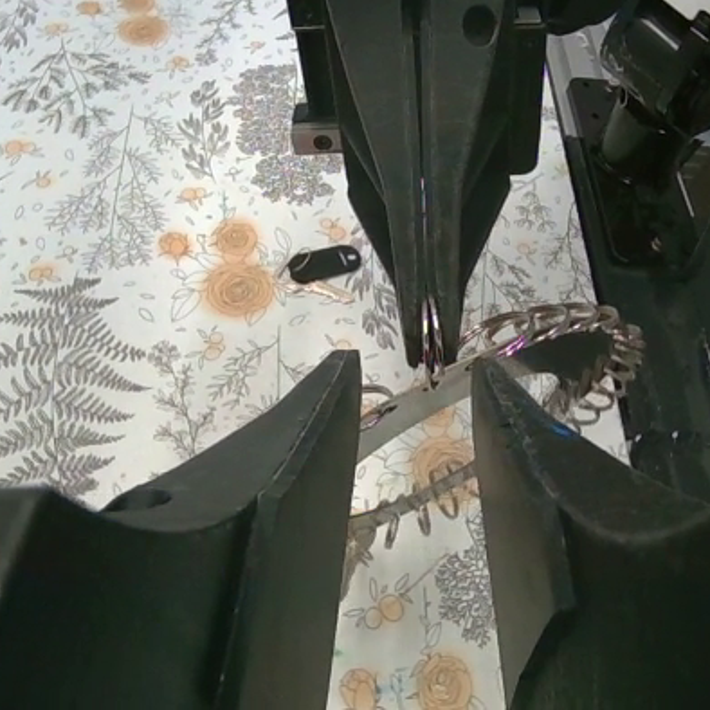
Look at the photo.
(1) Please estimate the fingertips' distance from the small key near x=312, y=267. Tell me briefly.
Solution: Around 31.8 centimeters to the small key near x=312, y=267.
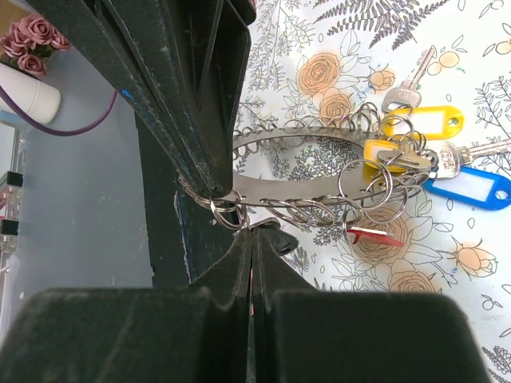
(2) Please estimate the fingertips' distance from the blue tag. Tell me briefly.
Solution: Around 14.0 centimeters to the blue tag.
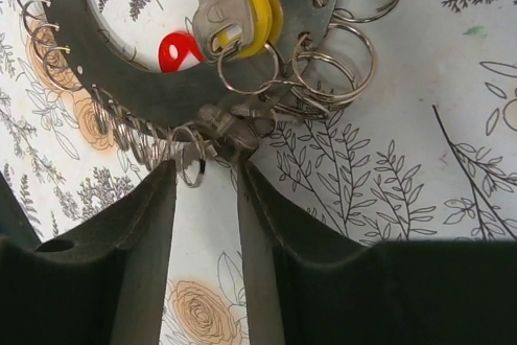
(3) Please estimate the fingertips' distance from the red key near x=182, y=41. Tell me briefly.
Solution: Around 4.7 centimeters to the red key near x=182, y=41.
